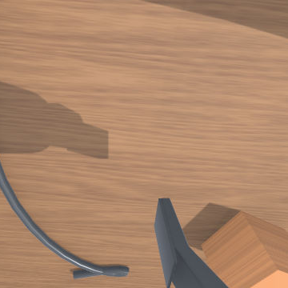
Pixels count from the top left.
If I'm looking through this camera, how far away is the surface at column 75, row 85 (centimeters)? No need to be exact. About 13 cm
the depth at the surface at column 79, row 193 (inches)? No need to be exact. About 7 in
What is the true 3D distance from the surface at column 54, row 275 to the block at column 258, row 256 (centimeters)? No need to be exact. About 17 cm
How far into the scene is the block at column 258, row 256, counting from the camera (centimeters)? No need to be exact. About 18 cm
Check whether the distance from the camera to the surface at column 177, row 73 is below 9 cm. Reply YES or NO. NO
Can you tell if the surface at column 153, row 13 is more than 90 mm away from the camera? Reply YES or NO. YES
